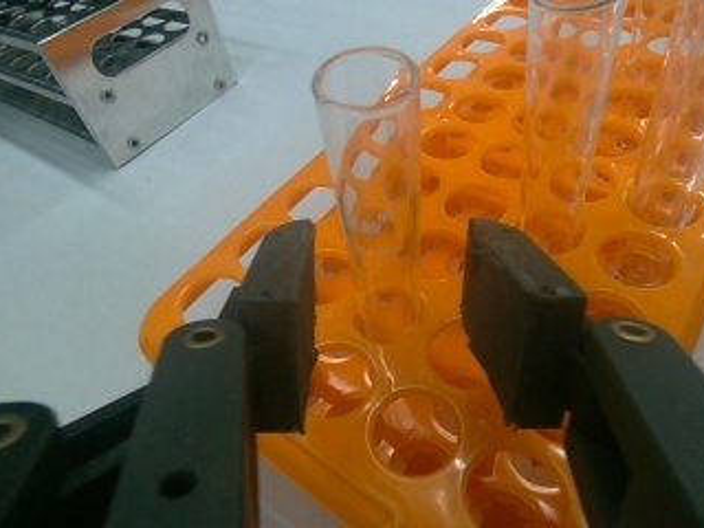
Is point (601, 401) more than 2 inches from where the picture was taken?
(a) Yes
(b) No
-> a
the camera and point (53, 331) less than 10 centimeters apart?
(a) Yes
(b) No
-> b
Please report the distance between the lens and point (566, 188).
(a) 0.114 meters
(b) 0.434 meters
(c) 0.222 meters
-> a
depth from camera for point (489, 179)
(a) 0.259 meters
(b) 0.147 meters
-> b
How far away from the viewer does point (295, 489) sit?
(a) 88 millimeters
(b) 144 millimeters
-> b
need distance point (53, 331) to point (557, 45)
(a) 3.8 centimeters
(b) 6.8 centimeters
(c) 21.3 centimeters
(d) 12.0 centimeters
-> c
